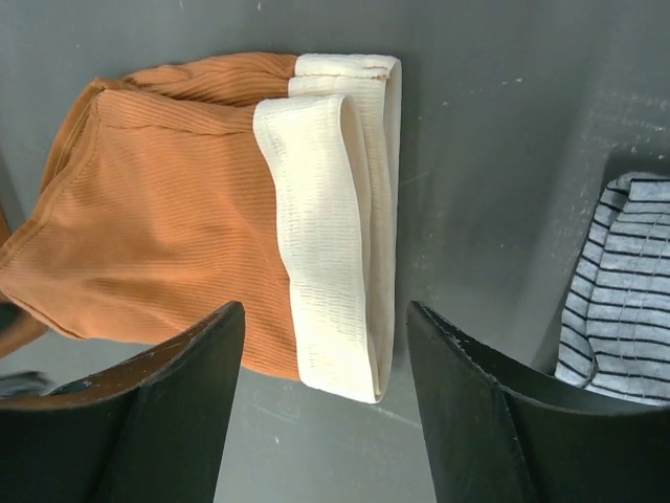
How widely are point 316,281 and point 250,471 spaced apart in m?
0.19

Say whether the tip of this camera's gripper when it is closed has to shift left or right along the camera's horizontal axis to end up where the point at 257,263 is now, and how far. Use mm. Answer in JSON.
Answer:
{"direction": "left", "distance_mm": 33}

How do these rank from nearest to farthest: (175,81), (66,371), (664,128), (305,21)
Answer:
(664,128) < (305,21) < (175,81) < (66,371)

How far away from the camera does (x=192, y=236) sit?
20.4 cm

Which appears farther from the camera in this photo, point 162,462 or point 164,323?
point 164,323

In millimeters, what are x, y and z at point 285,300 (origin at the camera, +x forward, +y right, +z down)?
(180, -22, 20)

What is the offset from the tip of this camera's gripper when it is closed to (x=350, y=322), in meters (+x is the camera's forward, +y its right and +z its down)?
(0.009, 0.010, 0.006)

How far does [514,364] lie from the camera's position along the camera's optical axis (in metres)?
0.09

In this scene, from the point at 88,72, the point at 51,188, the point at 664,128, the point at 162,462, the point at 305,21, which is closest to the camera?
the point at 162,462

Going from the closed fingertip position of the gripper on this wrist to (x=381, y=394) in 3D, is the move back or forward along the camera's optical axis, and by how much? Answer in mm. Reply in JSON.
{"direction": "forward", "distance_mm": 27}

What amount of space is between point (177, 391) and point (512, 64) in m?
0.13

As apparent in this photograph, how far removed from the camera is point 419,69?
0.14 meters

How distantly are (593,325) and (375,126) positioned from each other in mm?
100

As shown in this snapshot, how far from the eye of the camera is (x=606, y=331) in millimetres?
138

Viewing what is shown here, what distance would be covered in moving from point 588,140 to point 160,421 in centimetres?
13.7

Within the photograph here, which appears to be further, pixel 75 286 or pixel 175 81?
pixel 75 286

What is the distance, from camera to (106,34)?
0.18 m

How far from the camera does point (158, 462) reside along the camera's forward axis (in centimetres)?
7.4

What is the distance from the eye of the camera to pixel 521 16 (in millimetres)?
119

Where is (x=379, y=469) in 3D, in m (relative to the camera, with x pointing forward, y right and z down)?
(0.224, 0.024, 0.118)

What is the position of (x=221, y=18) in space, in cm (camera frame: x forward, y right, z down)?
(15.8, -4.4, -9.2)

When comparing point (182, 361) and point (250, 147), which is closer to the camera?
point (182, 361)

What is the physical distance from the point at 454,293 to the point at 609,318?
2.07 inches

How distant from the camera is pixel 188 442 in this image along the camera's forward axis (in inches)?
3.57

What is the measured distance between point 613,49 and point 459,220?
67 mm

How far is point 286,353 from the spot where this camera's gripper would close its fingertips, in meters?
0.05

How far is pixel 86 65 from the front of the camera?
0.645 feet
